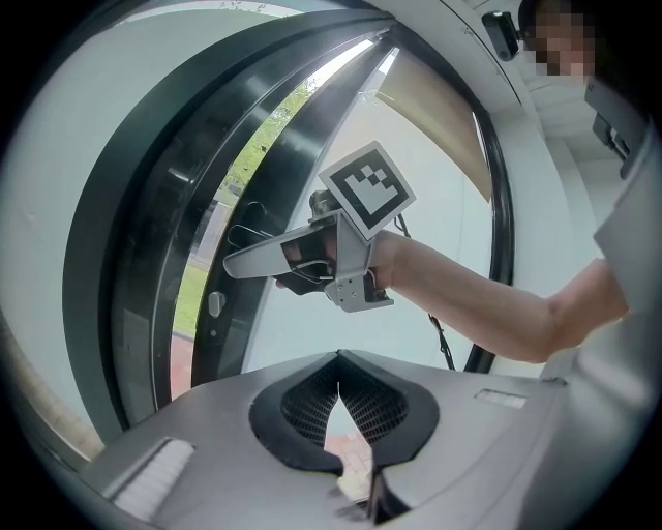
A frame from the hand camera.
Q1. How far into the scene is the point at (243,234), counting from the camera, in millimeters? No need to be exact.
A1. ~165 millimeters

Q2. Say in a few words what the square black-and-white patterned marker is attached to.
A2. The grey hand-held device

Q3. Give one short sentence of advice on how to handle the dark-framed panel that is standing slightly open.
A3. Move it slowly and keep fingers and tools clear of the gap so nothing gets pinched.

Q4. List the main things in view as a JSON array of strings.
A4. ["hand-held gripper device", "square black-and-white marker", "person's arm", "dark-framed panel", "black cable", "black ridged gripper fingers"]

Q5. Give me the direct distance from the point at (243,234) to the surface at (425,163). Use millimeters. No need to be exact.
A5. ~427 millimeters

Q6. In this image, which is closer: the surface at (235,362) or the surface at (375,340)?
A6. The surface at (235,362)

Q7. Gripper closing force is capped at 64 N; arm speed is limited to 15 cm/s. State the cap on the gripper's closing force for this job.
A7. 64 N

